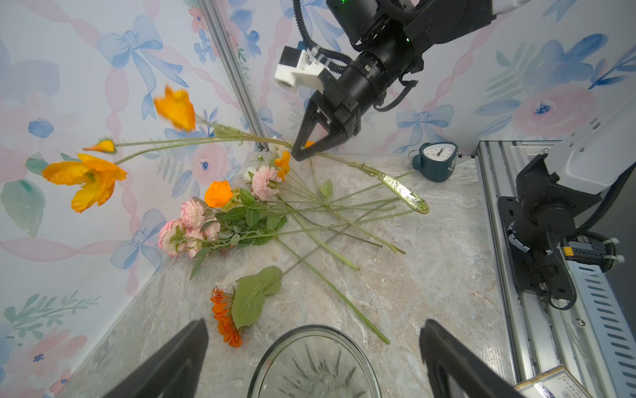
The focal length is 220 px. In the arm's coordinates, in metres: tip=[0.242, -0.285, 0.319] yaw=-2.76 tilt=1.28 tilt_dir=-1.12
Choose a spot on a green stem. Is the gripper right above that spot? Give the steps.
Green stem: at (376, 330)
Where the gripper would land: (347, 384)
Error right in the picture ≈ 0.035 m
Error up in the picture ≈ 0.093 m
Picture right, in the arm's axes = (cos(yaw), sin(yaw)) = (cos(-2.76), sin(-2.76)) = (-0.928, -0.372)
Picture up, in the arm's axes = (-sin(yaw), cos(yaw)) = (0.372, -0.928)
Move = error right × picture right + error up × picture up = 0.035 × (-0.928, -0.372) + 0.093 × (0.372, -0.928) = (0.002, -0.099) m
New position = tip + move = (0.242, -0.285) + (0.002, -0.099) = (0.244, -0.384) m
Distance to move = √(0.002² + (-0.099)²) = 0.099 m
Lined up (within 0.02 m)? 0.099 ≥ 0.02, so no
